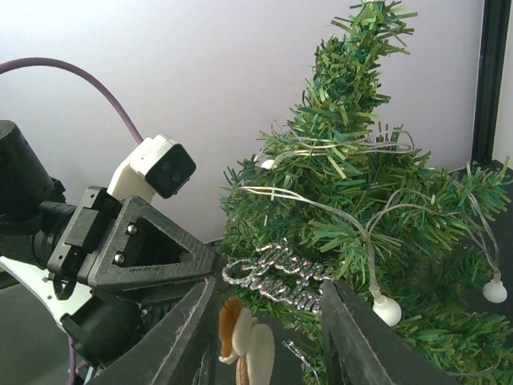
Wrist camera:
[INFO] forward gripper travel left to the white bead near (495, 292): 12.2 cm
[INFO] required lateral move for the white bead near (495, 292): right
